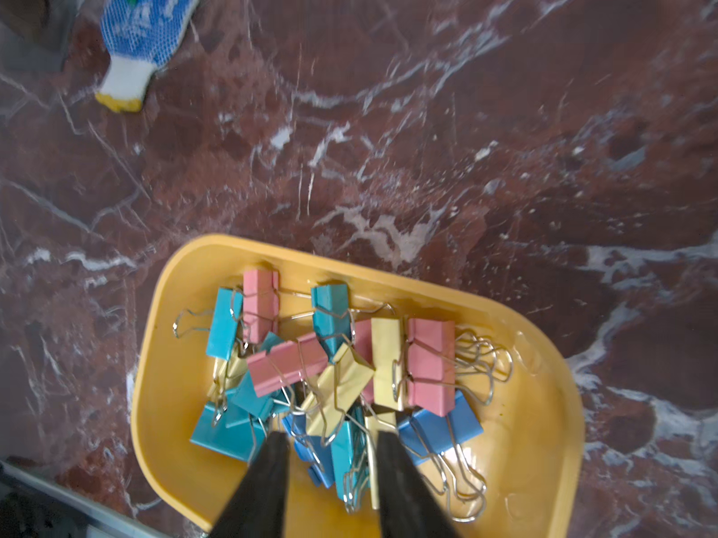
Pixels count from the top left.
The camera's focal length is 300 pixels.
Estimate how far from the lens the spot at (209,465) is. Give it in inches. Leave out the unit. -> 8.1
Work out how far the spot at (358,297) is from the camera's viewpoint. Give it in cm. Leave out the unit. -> 22.4
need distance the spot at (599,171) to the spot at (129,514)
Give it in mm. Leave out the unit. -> 461
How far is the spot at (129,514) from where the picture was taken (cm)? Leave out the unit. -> 27.0
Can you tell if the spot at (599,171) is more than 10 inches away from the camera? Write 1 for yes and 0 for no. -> 0
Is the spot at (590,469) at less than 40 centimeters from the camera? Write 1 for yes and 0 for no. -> 1
